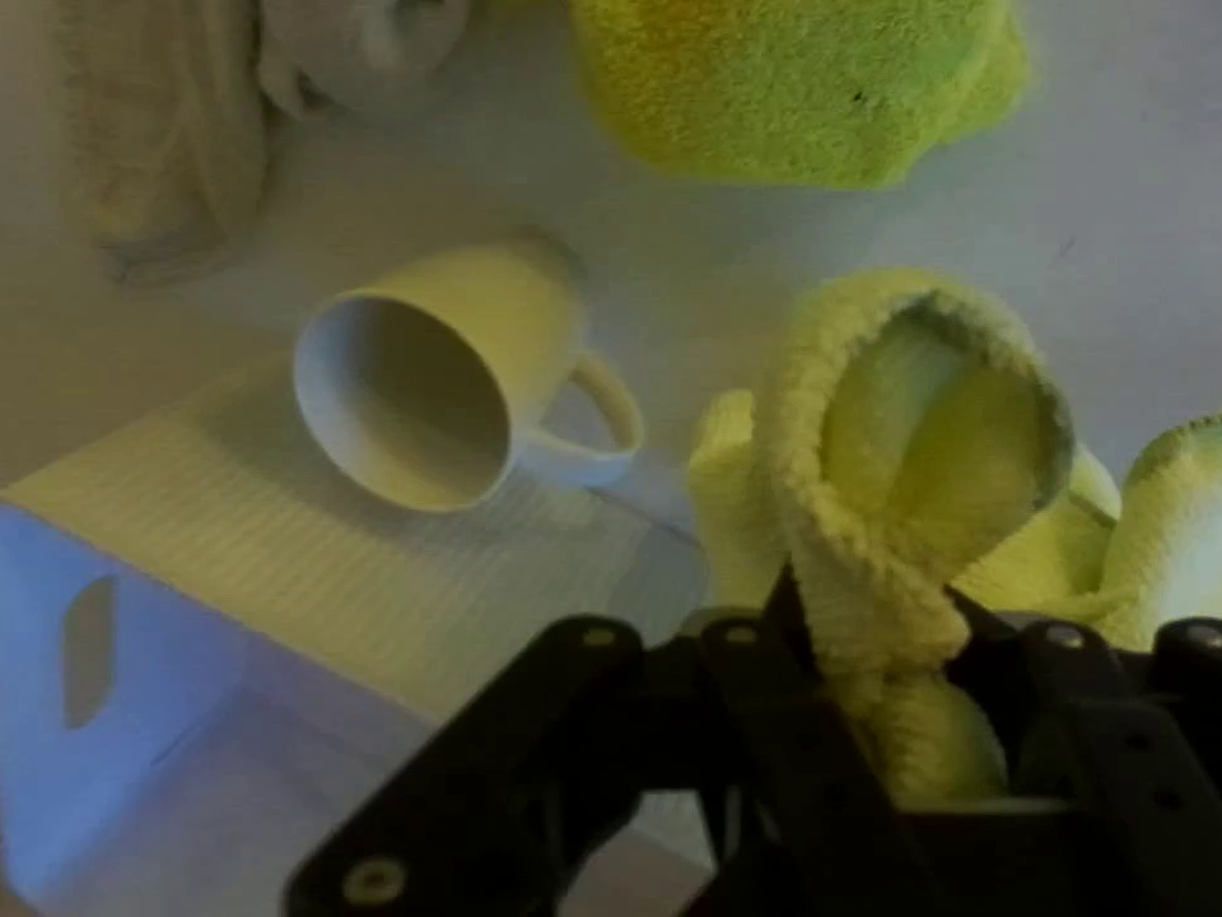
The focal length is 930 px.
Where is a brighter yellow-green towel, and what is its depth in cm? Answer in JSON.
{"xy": [751, 91], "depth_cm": 26.7}
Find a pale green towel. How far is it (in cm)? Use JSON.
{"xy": [899, 473], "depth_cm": 13.8}
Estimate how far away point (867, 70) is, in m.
0.260
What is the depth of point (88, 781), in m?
0.489
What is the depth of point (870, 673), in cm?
12.3
